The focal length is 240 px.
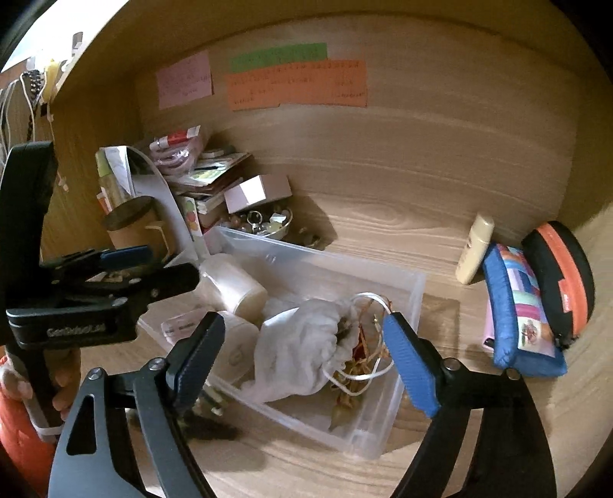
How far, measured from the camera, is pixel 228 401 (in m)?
0.188

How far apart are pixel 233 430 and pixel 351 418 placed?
0.106m

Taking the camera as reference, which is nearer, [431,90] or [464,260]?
[431,90]

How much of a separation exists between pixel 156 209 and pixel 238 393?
0.308 m

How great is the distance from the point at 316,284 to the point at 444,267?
20.6 cm

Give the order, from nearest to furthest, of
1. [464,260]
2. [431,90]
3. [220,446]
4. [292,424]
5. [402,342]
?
[402,342] < [292,424] < [220,446] < [431,90] < [464,260]

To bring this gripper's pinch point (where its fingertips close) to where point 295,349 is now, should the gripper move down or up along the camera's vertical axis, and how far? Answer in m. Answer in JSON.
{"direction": "down", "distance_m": 0.033}

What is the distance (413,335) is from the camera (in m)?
0.088

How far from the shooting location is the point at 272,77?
258 millimetres

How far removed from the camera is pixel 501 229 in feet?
0.822

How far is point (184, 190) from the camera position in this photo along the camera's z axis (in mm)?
293

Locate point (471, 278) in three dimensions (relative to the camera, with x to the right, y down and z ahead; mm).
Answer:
(236, 32, 269)

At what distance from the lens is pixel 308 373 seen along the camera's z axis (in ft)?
0.504

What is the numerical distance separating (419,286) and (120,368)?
345mm

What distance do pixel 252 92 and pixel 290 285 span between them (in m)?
0.282

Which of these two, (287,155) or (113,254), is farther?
(287,155)

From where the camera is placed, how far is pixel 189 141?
0.969ft

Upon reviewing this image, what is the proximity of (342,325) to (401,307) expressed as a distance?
9.0 centimetres

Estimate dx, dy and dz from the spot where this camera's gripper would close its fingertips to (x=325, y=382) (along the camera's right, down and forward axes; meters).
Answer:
(0.016, 0.056, 0.026)

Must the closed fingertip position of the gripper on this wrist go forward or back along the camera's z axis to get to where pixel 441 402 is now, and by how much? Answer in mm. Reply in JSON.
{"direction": "back", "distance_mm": 76}

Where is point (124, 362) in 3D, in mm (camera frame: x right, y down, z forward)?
(-221, 133, 210)

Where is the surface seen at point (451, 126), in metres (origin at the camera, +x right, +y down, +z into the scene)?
(0.181, -0.156, 0.215)

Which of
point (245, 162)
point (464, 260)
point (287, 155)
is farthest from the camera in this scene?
point (245, 162)

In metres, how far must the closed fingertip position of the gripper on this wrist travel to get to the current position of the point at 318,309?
0.052

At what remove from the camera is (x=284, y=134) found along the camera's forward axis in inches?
12.18

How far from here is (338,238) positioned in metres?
0.376
